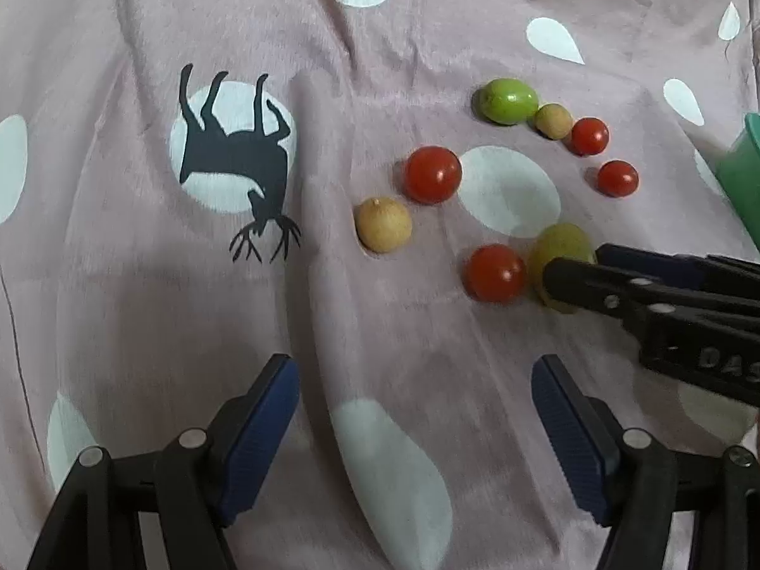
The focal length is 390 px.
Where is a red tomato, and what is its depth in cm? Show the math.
Position in the image: (432, 176)
Opposite edges: (432, 145), (432, 203)
Size in the image = 203 - 145 = 58 px
Physical size: about 3.1 cm
Depth = focal length * physical size / size in the image = 390 * 3.1 / 58 = 20.8 cm
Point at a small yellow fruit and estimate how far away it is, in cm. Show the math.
Position in the image: (383, 221)
Opposite edges: (380, 197), (386, 253)
Size in the image = sqrt((386 - 380)^2 + (253 - 197)^2) = 56 px
Physical size: about 2.6 cm
Depth = focal length * physical size / size in the image = 390 * 2.6 / 56 = 18.1 cm
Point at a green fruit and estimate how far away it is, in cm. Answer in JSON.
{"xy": [509, 101], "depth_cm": 23.9}
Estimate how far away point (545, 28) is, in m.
0.296
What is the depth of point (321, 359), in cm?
12.8
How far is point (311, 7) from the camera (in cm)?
18.6
